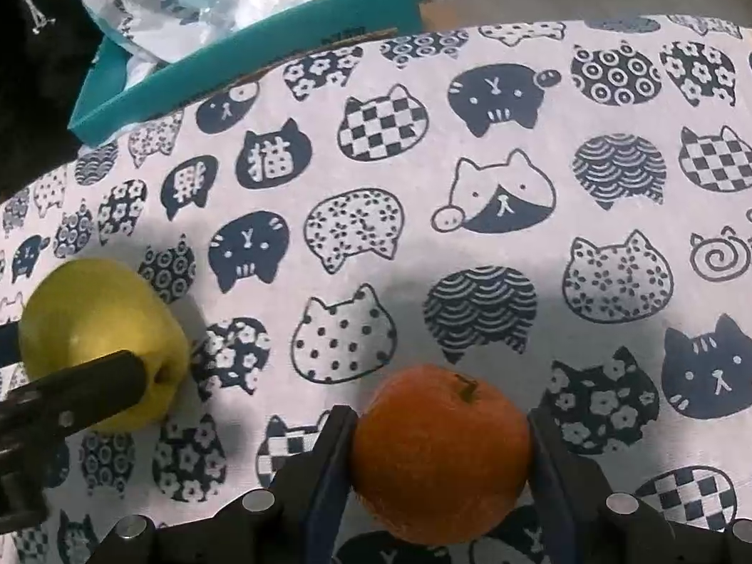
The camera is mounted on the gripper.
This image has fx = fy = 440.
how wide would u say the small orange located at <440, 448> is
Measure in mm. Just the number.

41

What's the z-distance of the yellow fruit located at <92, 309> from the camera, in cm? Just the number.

12.0

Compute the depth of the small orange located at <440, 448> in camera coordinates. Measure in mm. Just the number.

90

